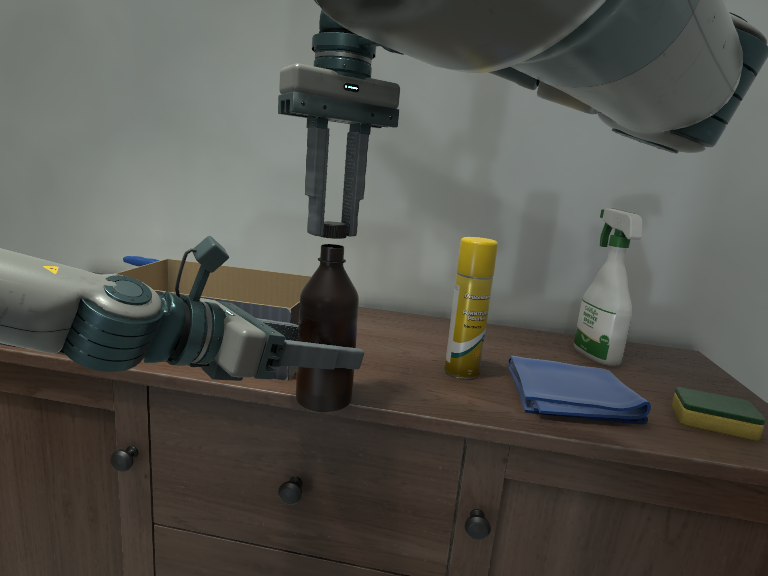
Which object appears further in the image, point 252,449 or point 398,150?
point 398,150

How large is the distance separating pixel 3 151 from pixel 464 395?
1224mm

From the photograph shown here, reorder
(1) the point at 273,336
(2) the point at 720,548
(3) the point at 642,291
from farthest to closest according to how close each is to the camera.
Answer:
(3) the point at 642,291 → (2) the point at 720,548 → (1) the point at 273,336

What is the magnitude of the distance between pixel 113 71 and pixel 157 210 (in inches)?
12.25

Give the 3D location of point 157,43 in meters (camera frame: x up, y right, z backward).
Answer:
(0.525, -0.486, -1.034)

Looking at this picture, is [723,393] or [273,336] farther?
[723,393]

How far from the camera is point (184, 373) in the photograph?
26.96 inches

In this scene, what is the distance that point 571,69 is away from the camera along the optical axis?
0.213m

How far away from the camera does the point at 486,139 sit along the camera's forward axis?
3.182ft

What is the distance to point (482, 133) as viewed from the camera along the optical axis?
969 millimetres

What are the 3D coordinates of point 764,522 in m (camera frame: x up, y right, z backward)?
(-0.290, 0.471, -0.596)

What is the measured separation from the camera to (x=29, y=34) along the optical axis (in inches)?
42.35

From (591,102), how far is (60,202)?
125.8 centimetres

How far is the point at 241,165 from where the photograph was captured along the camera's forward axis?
1.065 m

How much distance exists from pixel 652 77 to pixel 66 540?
1.020 meters

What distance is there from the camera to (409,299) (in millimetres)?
1072

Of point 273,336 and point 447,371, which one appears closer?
point 273,336

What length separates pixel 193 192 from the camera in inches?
43.22

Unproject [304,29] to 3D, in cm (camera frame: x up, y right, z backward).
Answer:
(52.5, -16.2, -97.9)

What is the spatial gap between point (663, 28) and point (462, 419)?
0.504 m

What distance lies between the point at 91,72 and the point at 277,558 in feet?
3.518

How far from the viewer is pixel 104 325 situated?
0.399 m

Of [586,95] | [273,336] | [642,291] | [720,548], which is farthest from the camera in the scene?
[642,291]
